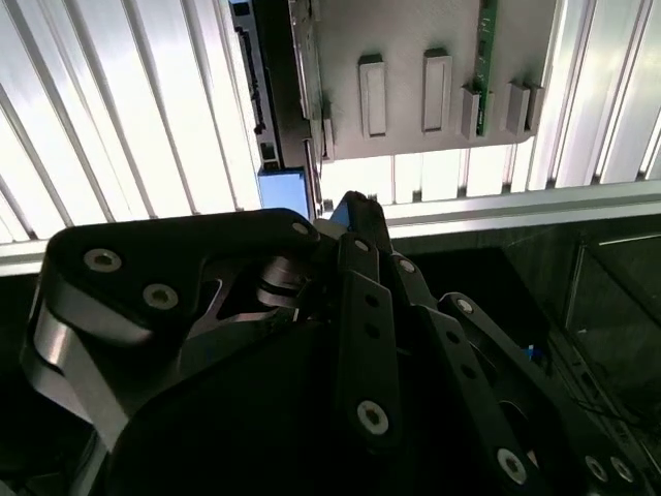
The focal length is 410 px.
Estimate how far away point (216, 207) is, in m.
0.367
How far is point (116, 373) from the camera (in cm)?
7.0
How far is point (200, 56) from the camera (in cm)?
29.6
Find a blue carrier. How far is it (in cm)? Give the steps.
Pixel: (282, 192)
Opposite edges: (261, 197), (307, 192)
Size in the image = √((307 - 261)² + (197 - 192)²) = 46 px
Real size ≈ 2.1 cm
Distance = focal length × real size / size in the image = 410 × 2.1 / 46 = 18.7 cm
